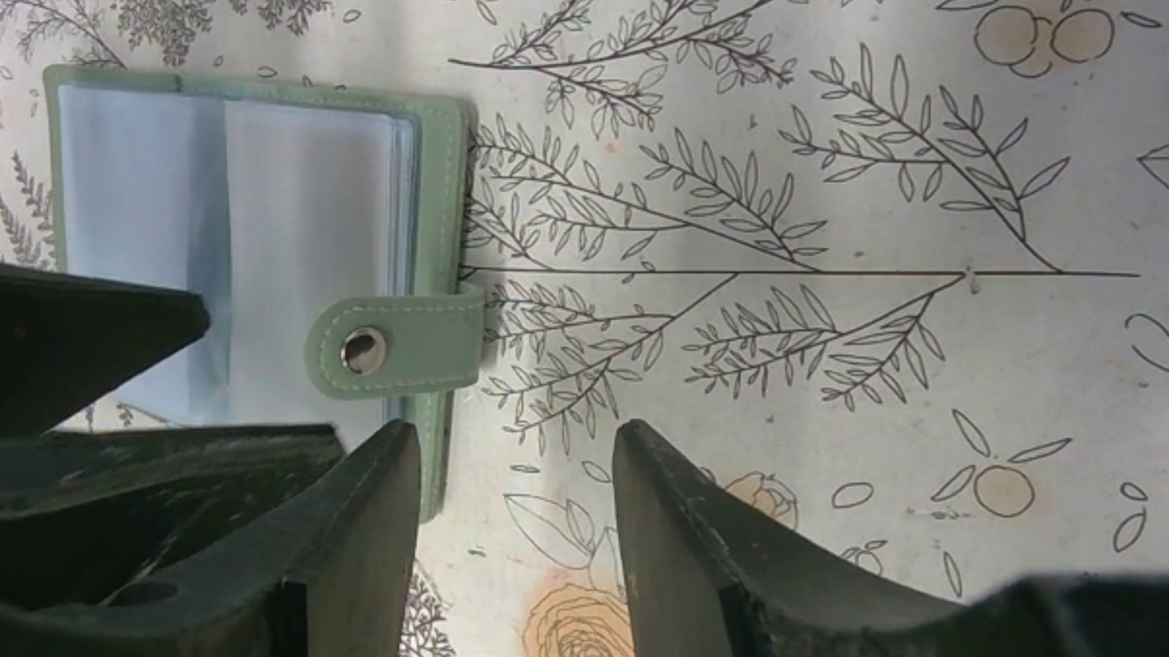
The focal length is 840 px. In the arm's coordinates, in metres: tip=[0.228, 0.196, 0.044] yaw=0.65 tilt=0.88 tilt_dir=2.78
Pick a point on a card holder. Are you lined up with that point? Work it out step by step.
Card holder: pixel (262, 196)
Spot straight below the gripper: (616, 395)
Offset right in the image ≈ -0.094 m
Offset up in the image ≈ 0.043 m
Image right, in the arm's axes = (cos(yaw), sin(yaw)) = (cos(0.65), sin(0.65)) = (0.796, 0.605)
Image up, in the arm's axes = (-sin(yaw), cos(yaw)) = (-0.605, 0.796)
Move = offset right × image right + offset up × image up = -0.094 × (0.796, 0.605) + 0.043 × (-0.605, 0.796) = (-0.101, -0.023) m
New position = tip + move = (0.228, 0.196) + (-0.101, -0.023) = (0.127, 0.173) m
Length of the move = √((-0.101)² + (-0.023)²) = 0.104 m
Lined up (within 0.02 m)? 0.104 ≥ 0.02, so no
